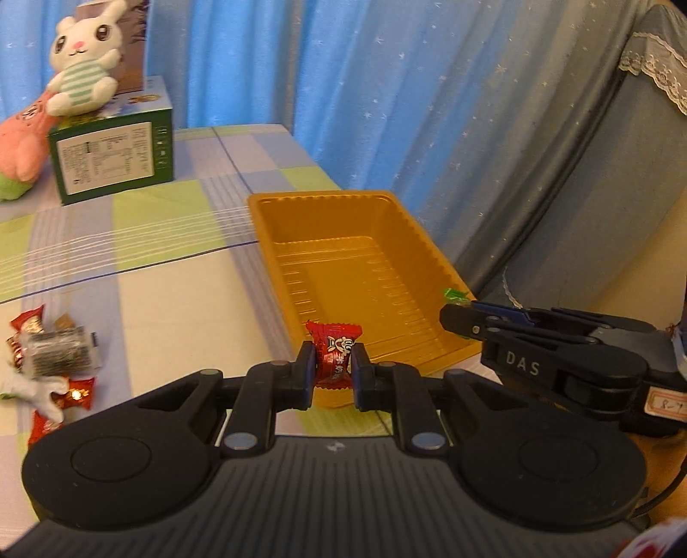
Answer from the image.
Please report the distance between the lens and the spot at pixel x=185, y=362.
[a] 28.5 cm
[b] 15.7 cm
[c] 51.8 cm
[a]
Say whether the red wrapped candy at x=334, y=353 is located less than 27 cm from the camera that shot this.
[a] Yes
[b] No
[a]
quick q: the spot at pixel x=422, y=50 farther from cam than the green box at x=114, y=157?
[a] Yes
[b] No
[a]
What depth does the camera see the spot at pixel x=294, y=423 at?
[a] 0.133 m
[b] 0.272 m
[b]
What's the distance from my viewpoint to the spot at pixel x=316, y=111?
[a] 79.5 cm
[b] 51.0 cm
[a]
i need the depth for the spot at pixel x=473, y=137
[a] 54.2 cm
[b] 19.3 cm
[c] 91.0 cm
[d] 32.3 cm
[c]
